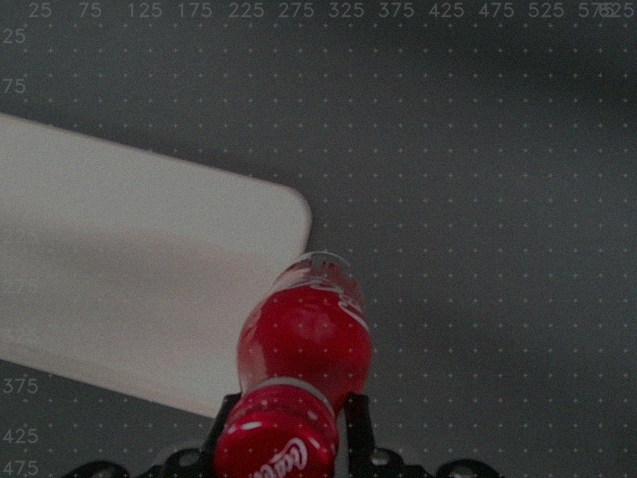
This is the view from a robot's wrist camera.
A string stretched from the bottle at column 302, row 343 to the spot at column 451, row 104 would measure 38.5 cm.
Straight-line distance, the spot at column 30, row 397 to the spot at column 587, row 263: 63.9 cm.
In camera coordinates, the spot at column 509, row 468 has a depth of 51.9 cm.
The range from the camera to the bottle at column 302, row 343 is 16.1 cm.
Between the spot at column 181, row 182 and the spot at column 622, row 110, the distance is 45.0 cm.
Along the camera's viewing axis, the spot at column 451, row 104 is 47.8 cm out.
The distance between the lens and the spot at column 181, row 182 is 50.2 cm.
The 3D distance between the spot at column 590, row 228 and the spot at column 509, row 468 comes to 27.9 cm.
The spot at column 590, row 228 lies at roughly 48.4 cm from the camera.
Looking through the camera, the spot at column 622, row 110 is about 46.9 cm away.
